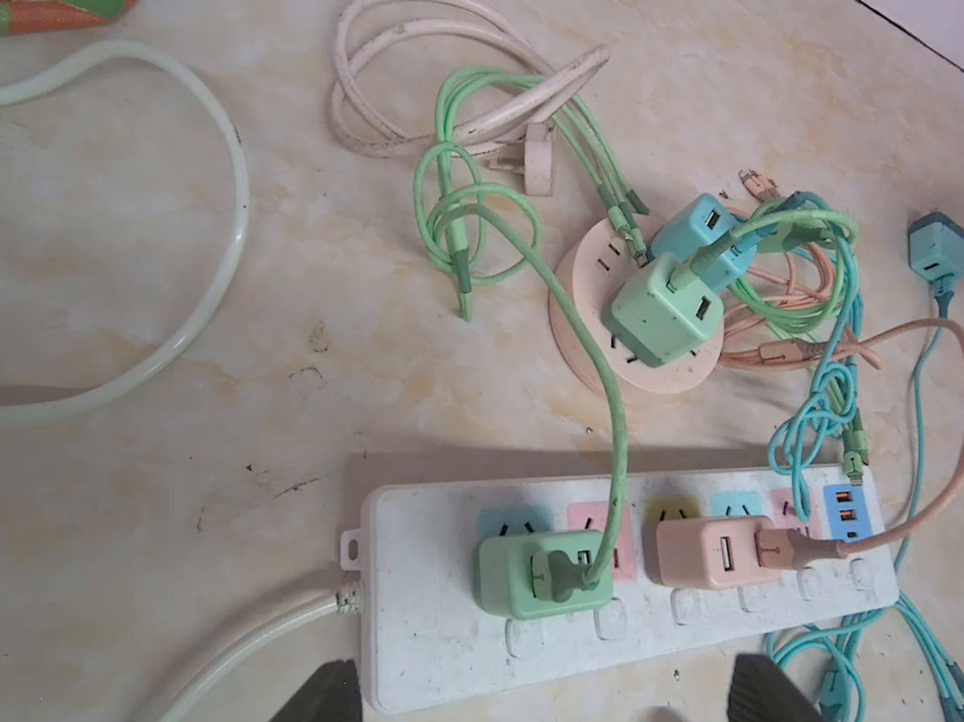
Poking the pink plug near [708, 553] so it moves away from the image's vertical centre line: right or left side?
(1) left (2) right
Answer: 1
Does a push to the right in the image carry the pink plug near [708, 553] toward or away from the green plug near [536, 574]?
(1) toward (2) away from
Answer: 2
